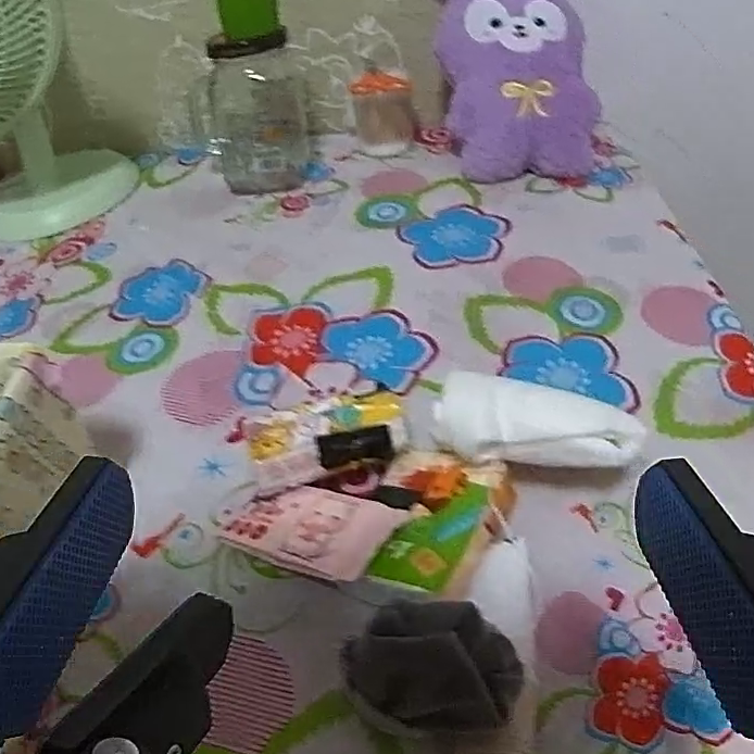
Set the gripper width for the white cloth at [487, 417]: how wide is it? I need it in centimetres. 3.2 cm.
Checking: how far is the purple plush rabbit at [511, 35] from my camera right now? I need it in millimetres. 544 mm.
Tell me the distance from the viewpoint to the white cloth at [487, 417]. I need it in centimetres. 25.9 cm.
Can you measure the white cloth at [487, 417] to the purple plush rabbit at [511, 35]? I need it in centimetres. 39.6 cm.
